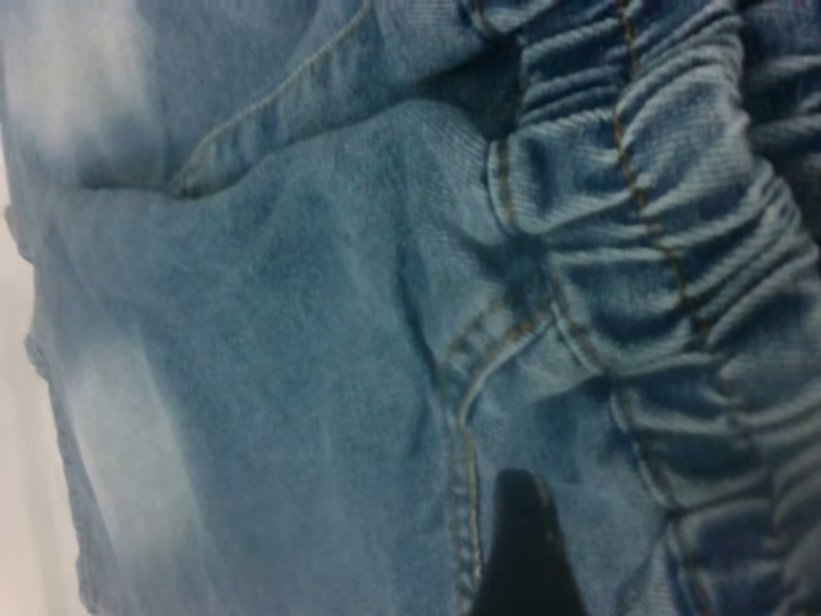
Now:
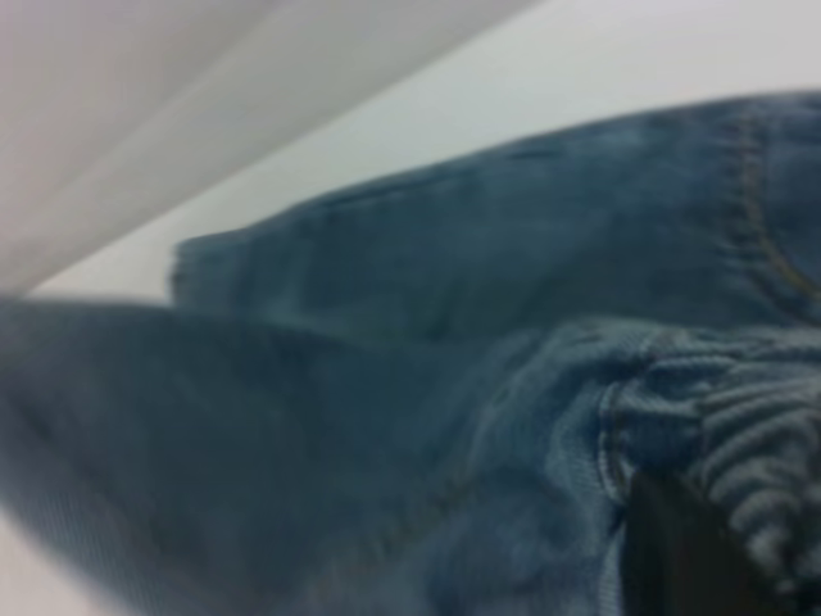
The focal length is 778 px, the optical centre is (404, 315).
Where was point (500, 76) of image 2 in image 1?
out of view
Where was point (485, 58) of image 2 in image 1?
out of view
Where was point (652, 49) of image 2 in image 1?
out of view
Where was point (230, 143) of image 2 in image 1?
out of view
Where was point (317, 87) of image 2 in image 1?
out of view
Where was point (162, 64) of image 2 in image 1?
out of view
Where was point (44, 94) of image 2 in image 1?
out of view
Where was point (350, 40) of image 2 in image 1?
out of view
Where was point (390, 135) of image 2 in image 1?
out of view
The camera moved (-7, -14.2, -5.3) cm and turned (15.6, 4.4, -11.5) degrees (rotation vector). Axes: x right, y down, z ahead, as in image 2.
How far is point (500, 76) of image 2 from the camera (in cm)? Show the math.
Match in image 1: out of view, so can't triangulate
Depth by eye ≈ 37.1 cm
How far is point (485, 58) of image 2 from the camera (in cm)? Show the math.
Match in image 1: out of view, so can't triangulate
Depth by eye ≈ 38.3 cm
